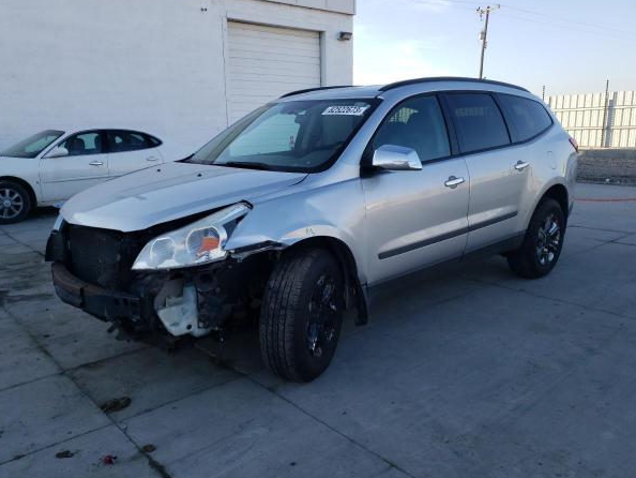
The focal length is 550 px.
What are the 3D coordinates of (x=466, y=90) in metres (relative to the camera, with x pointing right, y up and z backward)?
(1.24, 1.24, -4.66)

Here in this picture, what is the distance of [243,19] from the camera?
13950mm

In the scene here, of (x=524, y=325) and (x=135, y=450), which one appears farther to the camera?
(x=524, y=325)

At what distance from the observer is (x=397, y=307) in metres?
4.78

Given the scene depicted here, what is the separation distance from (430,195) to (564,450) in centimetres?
191

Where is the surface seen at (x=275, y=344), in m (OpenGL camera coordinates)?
(-0.24, -0.60, -3.15)

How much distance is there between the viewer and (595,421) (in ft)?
9.72

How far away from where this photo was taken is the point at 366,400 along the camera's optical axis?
322 centimetres

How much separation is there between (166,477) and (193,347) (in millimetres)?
1430

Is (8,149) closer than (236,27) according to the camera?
Yes

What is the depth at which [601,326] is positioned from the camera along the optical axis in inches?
169

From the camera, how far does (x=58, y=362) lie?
3.74 meters

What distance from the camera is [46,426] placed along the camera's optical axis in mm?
2969

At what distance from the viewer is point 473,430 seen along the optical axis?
9.50ft

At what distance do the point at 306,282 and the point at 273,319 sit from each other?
0.93 ft

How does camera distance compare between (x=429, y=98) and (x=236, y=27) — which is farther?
(x=236, y=27)

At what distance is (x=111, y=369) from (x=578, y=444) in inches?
111

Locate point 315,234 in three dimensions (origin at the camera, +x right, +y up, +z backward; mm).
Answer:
(-16, 28, -3221)

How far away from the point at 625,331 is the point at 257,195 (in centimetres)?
299

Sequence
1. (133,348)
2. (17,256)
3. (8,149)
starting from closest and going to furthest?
1. (133,348)
2. (17,256)
3. (8,149)

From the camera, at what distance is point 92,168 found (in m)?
9.32

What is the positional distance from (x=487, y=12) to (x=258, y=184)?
154 feet

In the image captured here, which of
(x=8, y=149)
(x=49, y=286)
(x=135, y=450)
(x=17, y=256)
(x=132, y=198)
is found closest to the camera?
(x=135, y=450)
